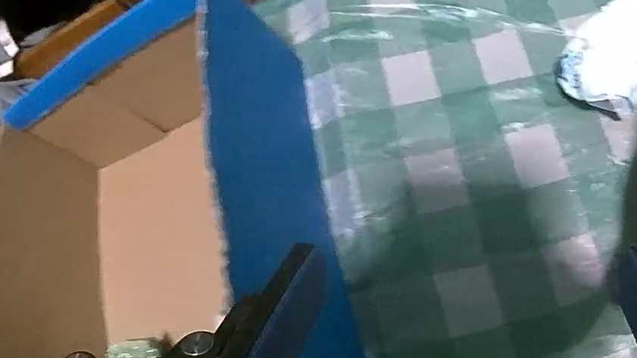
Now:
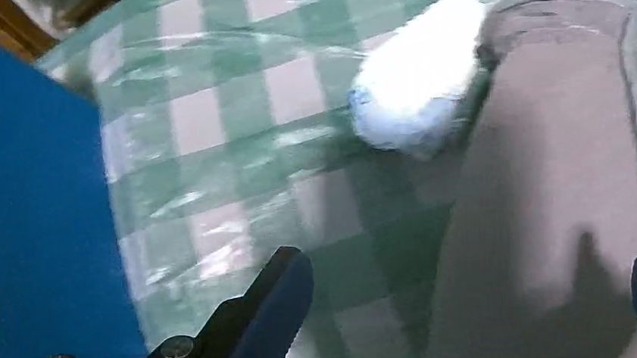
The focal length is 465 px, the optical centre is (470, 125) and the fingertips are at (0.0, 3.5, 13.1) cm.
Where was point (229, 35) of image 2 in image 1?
[437, 8]
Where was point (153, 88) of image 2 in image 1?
[362, 48]
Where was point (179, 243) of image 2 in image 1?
[394, 181]
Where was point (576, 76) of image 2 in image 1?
out of view
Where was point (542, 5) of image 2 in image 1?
out of view
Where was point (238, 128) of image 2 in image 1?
[451, 85]
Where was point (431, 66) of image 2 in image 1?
[634, 38]
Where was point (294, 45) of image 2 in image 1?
[500, 19]
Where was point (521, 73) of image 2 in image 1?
out of view
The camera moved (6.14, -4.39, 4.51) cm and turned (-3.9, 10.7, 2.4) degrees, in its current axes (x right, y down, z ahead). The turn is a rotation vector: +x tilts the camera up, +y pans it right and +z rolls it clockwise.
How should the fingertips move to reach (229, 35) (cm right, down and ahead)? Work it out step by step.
In image 1: (437, 8)
Lens distortion: too large to triangulate
Depth by eye ≈ 24.5 cm
Right of the camera ≈ -14.2 cm
Down from the camera ≈ -5.3 cm
Offset = (right, down, depth) − fingertips = (-14.2, -5.3, 24.5) − (0.0, 3.5, 13.1) = (-14.2, -8.8, 11.4) cm
Between the fingers? no
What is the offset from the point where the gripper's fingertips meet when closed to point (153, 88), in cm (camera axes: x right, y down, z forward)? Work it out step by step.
In image 1: (362, 48)
Lens distortion: too large to triangulate
Depth by eye ≈ 22.6 cm
Right of the camera ≈ -18.6 cm
Down from the camera ≈ -2.1 cm
Offset = (right, down, depth) − fingertips = (-18.6, -2.1, 22.6) − (0.0, 3.5, 13.1) = (-18.6, -5.6, 9.5) cm
Between the fingers? no
